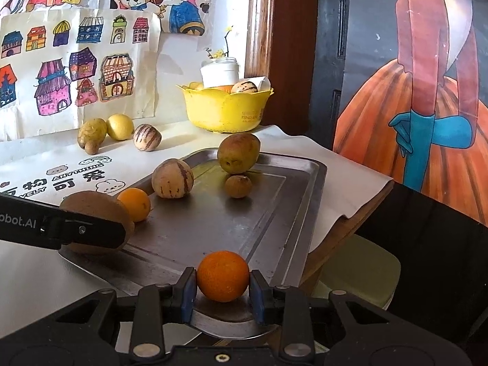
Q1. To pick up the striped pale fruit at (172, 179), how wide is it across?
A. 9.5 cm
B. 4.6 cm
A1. B. 4.6 cm

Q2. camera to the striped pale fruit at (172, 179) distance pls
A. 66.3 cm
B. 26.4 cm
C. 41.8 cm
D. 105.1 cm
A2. B. 26.4 cm

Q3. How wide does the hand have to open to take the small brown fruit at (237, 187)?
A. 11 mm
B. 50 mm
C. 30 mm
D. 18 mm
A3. C. 30 mm

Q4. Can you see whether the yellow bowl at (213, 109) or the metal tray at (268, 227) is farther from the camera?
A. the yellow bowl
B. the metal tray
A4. A. the yellow bowl

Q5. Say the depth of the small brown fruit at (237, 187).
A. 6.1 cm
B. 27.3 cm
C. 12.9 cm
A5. B. 27.3 cm

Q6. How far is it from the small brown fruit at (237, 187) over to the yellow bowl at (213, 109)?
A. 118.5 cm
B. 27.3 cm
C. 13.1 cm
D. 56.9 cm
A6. B. 27.3 cm

